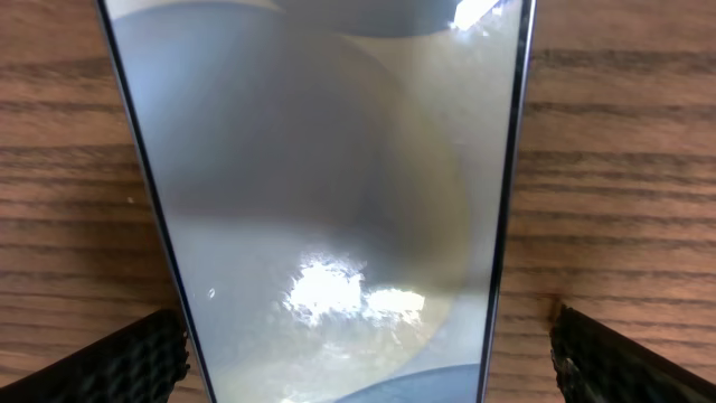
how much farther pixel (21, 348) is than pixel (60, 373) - 4 cm
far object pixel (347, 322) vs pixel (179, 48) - pixel (347, 322)
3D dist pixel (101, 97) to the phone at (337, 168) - 5 cm
